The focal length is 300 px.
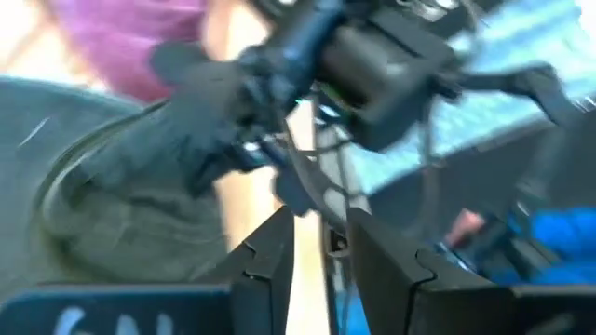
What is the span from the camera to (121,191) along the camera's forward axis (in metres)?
0.240

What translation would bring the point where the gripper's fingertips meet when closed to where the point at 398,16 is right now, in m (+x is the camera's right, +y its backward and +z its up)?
(0.047, -0.064, 0.109)

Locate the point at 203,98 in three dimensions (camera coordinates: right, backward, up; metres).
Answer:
(-0.057, -0.178, 0.043)

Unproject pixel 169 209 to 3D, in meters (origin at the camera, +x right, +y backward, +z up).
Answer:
(-0.117, -0.269, -0.035)

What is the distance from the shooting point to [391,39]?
0.170 m

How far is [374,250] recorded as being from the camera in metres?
0.080

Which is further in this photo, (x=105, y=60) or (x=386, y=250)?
(x=105, y=60)

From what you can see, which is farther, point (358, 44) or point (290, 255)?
point (358, 44)

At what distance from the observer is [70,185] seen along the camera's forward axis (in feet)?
0.701

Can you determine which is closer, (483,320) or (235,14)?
(483,320)

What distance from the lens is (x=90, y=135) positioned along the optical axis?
9.07 inches

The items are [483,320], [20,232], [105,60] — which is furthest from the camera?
[105,60]

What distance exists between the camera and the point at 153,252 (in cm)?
24.6

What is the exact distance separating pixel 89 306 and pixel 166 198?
0.822ft

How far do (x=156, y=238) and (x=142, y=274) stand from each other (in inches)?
1.22

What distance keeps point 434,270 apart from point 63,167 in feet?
0.822

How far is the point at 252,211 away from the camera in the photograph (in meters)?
0.356

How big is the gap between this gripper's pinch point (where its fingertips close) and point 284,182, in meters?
0.114

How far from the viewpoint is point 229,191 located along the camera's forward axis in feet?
1.115

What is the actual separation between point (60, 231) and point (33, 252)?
18mm

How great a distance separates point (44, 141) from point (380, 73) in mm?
236

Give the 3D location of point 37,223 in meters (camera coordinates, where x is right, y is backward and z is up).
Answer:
(-0.172, -0.195, -0.035)

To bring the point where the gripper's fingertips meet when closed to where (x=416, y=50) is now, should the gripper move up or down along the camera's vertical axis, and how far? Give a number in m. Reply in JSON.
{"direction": "up", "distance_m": 0.086}

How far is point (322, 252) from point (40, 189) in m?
0.316

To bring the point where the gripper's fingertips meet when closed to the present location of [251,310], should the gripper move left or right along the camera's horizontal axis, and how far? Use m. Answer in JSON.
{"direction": "left", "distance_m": 0.017}

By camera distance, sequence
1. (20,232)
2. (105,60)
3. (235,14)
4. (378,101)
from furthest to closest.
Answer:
(235,14) → (105,60) → (20,232) → (378,101)

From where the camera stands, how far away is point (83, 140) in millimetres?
227
